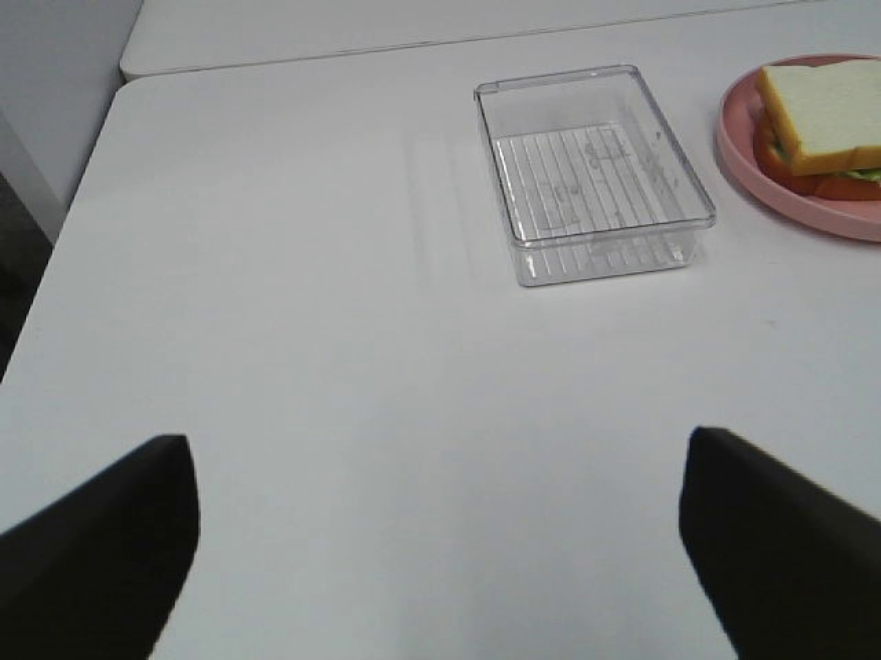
1. which way to nudge the arm for the plate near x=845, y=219, left or right
Answer in a sentence.
To line up with the plate, the gripper must shift right.
2. The plate is how far from the camera? Answer in a sentence.
In this image, the depth of the plate is roughly 18.2 in.
